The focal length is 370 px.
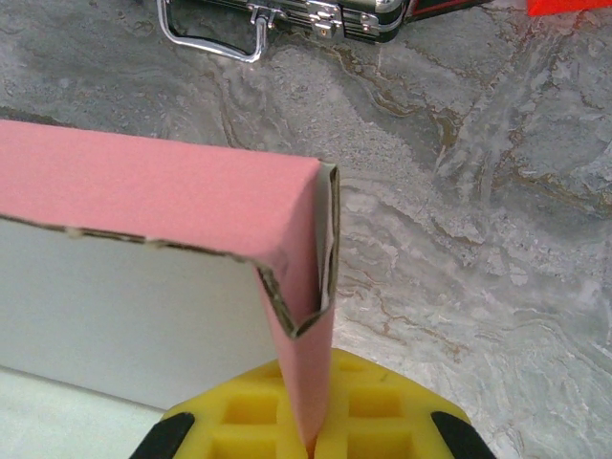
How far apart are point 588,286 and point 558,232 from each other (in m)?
0.041

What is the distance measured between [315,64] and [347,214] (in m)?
0.130

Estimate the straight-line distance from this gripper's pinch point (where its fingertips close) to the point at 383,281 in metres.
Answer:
0.199

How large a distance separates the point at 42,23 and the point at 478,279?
46.8 centimetres

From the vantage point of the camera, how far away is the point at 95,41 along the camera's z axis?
35.4cm

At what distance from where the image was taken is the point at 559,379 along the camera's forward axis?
0.837ft

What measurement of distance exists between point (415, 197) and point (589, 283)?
0.133 metres

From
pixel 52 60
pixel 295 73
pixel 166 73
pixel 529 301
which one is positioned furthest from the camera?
pixel 52 60

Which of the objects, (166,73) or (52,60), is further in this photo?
(52,60)

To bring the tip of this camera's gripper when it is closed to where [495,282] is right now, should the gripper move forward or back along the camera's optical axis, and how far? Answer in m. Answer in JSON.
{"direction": "forward", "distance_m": 0.176}

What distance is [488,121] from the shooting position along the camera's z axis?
0.281m

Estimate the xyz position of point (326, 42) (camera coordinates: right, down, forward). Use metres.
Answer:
(0.016, -0.157, 0.312)

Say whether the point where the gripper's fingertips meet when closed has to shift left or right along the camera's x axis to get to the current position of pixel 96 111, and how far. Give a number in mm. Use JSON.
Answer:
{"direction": "left", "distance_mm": 199}

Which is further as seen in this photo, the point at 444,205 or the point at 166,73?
the point at 166,73

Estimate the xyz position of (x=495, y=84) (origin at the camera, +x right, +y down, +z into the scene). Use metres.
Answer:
(0.144, -0.111, 0.283)

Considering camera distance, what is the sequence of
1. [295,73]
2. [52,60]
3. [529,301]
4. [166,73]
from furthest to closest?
[52,60]
[166,73]
[295,73]
[529,301]

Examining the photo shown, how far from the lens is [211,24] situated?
0.333 metres

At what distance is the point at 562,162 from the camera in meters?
0.269

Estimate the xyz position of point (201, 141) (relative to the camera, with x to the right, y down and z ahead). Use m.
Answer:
(-0.092, -0.077, 0.324)

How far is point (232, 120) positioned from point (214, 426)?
0.961ft

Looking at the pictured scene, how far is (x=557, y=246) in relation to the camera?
10.39 inches

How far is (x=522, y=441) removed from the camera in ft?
0.838

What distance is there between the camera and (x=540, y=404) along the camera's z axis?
25.6 cm

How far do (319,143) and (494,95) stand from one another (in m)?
0.139

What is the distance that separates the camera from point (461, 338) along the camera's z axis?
0.884ft

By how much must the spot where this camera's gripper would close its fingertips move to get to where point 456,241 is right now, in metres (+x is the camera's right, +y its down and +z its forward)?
(0.110, -0.027, 0.184)

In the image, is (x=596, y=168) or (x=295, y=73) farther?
(x=295, y=73)
